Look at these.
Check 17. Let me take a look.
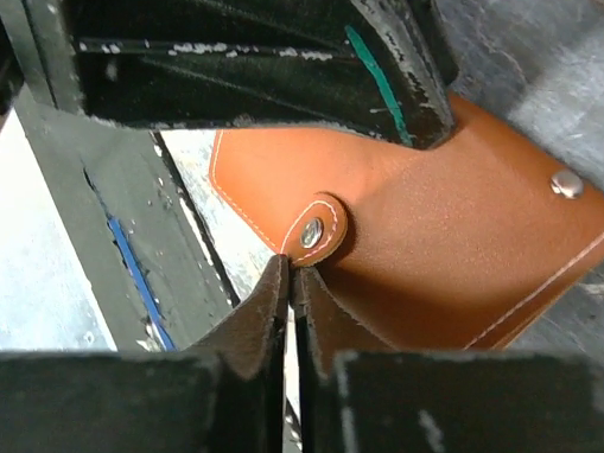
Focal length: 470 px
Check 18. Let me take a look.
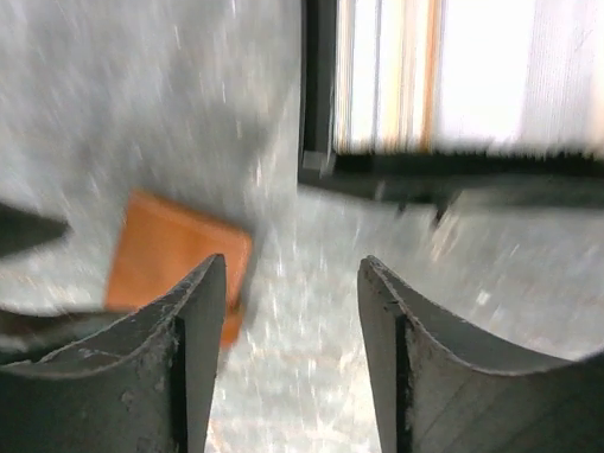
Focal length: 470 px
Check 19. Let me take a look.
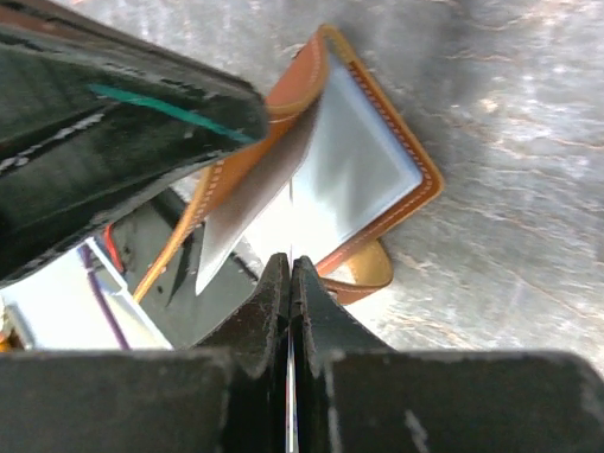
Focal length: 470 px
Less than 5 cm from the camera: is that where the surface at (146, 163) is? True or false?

False

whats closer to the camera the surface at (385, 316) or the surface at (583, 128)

The surface at (583, 128)

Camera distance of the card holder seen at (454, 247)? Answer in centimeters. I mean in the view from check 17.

11.6 cm

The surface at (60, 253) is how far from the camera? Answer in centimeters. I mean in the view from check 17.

29.7 cm

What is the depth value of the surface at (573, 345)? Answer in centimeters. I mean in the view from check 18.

24.6 cm

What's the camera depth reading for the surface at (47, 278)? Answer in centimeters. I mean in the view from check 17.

32.2 cm

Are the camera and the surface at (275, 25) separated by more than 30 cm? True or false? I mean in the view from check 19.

False

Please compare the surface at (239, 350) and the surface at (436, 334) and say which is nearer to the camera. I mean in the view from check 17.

The surface at (239, 350)

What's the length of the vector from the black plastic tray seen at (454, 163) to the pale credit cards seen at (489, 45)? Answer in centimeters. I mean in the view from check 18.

4.9 cm

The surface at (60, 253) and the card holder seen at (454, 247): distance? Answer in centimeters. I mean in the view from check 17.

26.6 cm

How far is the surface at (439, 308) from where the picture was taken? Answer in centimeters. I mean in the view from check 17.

11.9 cm

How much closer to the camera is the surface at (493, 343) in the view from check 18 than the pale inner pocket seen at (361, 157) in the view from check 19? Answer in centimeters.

9.7 cm

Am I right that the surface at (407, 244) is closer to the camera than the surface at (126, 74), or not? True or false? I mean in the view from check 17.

False

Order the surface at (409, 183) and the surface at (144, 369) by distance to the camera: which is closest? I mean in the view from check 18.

The surface at (144, 369)

